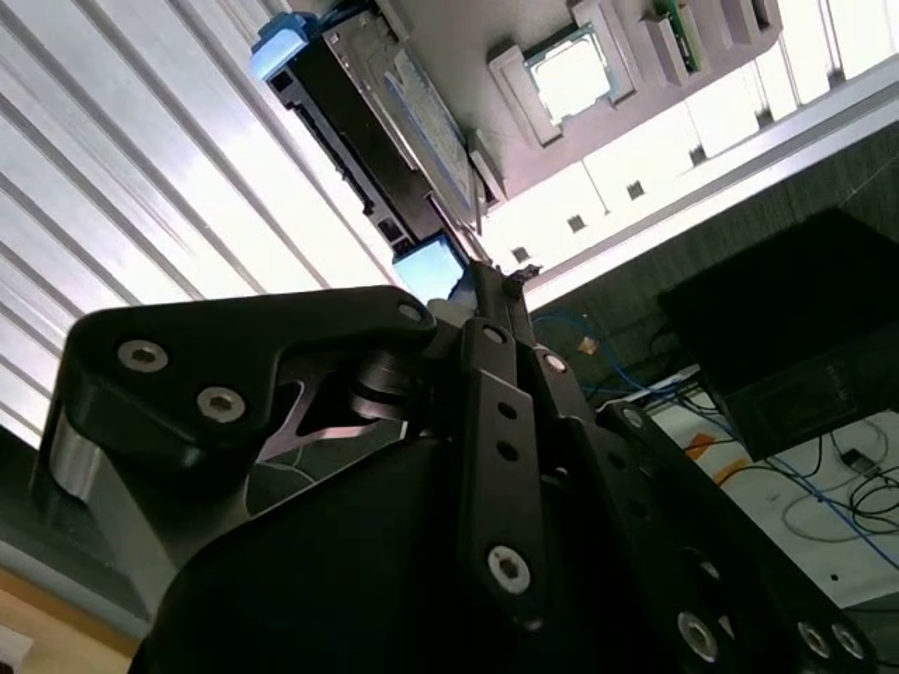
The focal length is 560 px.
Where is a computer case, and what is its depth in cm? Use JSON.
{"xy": [788, 326], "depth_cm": 102.8}
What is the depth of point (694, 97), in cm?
30.5
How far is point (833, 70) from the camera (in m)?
0.299
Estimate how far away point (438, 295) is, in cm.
19.3
